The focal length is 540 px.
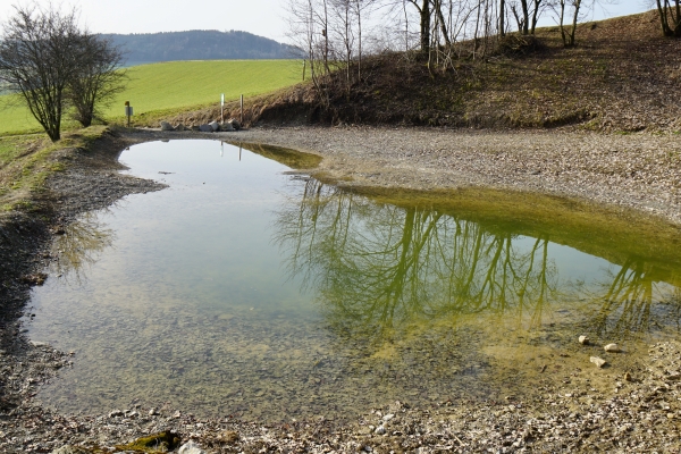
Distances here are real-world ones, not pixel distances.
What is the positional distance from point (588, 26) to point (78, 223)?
34.9 metres

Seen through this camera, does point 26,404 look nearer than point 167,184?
Yes

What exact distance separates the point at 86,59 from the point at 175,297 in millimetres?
20639

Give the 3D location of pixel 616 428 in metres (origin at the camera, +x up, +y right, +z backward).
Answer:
(-1.77, 2.43, -4.76)

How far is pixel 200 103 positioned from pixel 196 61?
33.6 metres

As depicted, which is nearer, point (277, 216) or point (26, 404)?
point (26, 404)

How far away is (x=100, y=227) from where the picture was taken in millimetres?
11102

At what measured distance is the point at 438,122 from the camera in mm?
27250

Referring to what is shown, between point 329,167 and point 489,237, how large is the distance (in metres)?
8.24

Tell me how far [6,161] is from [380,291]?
60.0 feet

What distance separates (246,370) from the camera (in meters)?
5.90

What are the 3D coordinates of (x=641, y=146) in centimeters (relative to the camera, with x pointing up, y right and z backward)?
(247, 930, -1670)

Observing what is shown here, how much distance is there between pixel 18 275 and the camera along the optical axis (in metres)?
8.06

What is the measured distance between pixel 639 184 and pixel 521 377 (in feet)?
33.7

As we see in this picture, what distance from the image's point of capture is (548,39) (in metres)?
33.3

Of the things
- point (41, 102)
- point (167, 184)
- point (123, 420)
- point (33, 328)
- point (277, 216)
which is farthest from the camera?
point (41, 102)

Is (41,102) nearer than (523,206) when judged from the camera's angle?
No

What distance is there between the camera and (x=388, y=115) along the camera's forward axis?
28.7m

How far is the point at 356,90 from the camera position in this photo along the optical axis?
30828 millimetres

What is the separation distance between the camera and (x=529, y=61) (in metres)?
30.3

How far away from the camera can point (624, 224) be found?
1150 cm

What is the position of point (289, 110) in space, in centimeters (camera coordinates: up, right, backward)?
(677, -294, -3148)

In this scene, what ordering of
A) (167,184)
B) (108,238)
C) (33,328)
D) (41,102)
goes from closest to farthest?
(33,328), (108,238), (167,184), (41,102)
